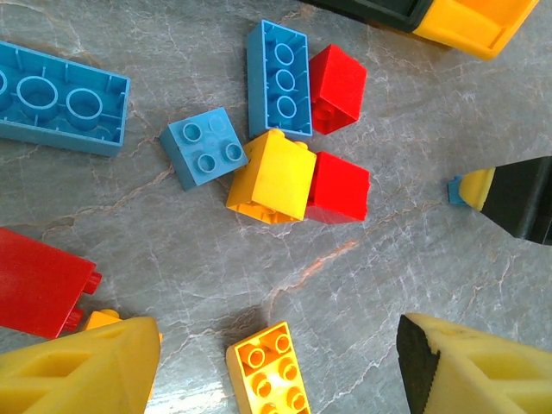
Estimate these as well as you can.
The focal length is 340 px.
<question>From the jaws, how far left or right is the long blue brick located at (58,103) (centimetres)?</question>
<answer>left 8.9 cm</answer>
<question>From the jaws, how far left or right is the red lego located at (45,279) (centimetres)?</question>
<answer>left 8.9 cm</answer>
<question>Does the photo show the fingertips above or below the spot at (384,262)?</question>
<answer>below</answer>
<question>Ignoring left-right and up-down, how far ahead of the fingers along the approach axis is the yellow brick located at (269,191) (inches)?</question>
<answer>approximately 3.4 in</answer>
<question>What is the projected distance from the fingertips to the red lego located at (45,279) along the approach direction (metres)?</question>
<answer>approximately 0.034 m</answer>
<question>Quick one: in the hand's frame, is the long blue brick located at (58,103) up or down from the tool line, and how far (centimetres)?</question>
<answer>up 5.1 cm</answer>
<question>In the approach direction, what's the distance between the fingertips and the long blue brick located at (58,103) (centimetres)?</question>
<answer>approximately 7.0 cm</answer>
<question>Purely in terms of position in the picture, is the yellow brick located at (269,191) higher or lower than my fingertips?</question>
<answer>higher</answer>
